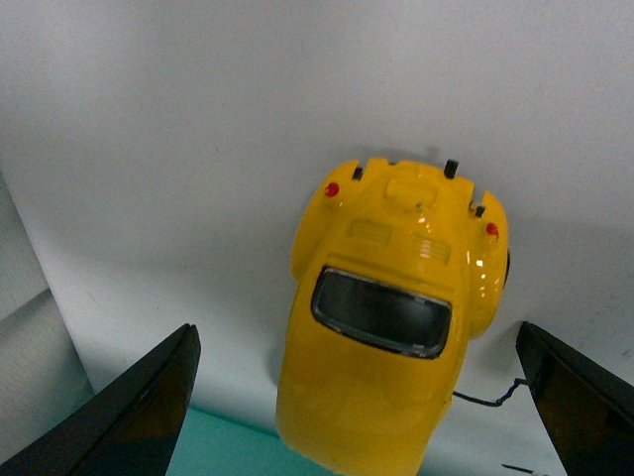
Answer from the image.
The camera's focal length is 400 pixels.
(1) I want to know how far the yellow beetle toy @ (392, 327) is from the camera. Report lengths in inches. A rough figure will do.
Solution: 3 inches, roughly.
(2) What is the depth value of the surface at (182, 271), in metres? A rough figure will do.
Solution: The surface at (182, 271) sits about 0.13 metres away.
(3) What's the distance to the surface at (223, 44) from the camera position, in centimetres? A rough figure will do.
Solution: Roughly 9 centimetres from the viewpoint.
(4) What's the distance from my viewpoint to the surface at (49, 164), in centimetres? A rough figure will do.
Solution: About 13 centimetres from the camera.
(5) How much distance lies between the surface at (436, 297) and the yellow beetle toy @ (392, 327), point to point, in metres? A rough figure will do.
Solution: Close to 0.01 metres.
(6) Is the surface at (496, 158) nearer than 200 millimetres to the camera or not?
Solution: Yes.
